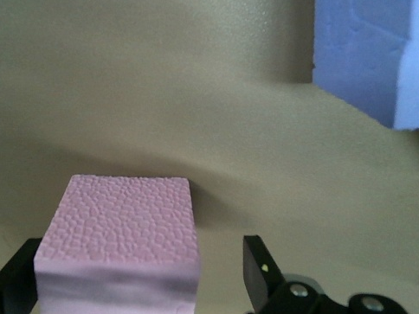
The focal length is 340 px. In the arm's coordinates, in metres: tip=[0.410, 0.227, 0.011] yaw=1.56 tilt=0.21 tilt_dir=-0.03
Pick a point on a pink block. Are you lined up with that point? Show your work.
Pink block: pixel (118, 248)
Going straight down, the gripper lands at: (145, 240)
Offset right in the image ≈ -0.006 m
Offset up in the image ≈ 0.025 m, ignoring height (the point only appears below the landing spot because of the viewpoint)
Image right, in the arm's axes = (cos(yaw), sin(yaw)) = (cos(1.56), sin(1.56)) = (0.011, 1.000)
Image up, in the arm's axes = (-sin(yaw), cos(yaw)) = (-1.000, 0.011)
Move = offset right × image right + offset up × image up = -0.006 × (0.011, 1.000) + 0.025 × (-1.000, 0.011) = (-0.025, -0.006) m
New position = tip + move = (0.410, 0.227) + (-0.025, -0.006) = (0.385, 0.221) m
Length of the move = √((-0.025)² + (-0.006)²) = 0.026 m
Lined up (within 0.02 m)? 0.026 ≥ 0.02, so no
